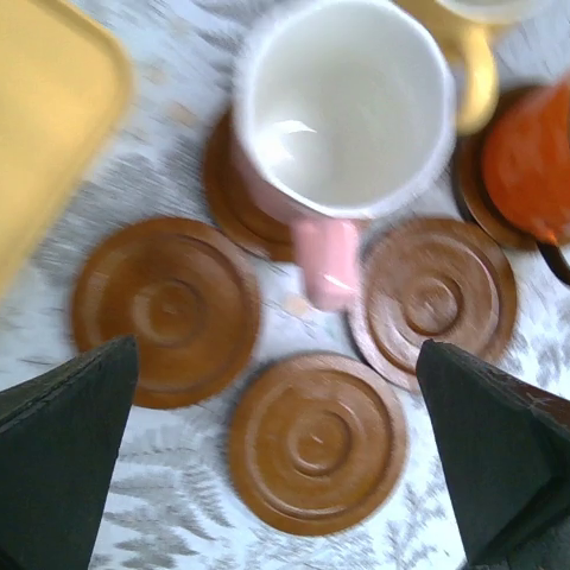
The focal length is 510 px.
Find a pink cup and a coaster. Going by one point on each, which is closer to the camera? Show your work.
Pink cup: at (344, 88), depth: about 20.6 cm
Coaster: at (166, 290), depth: about 29.1 cm
Comparison: 20.6 < 29.1
Closer: pink cup
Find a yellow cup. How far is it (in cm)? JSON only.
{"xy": [470, 36], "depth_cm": 21.4}
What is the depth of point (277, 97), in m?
0.197
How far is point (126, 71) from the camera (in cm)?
28.3
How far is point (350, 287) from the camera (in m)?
0.204
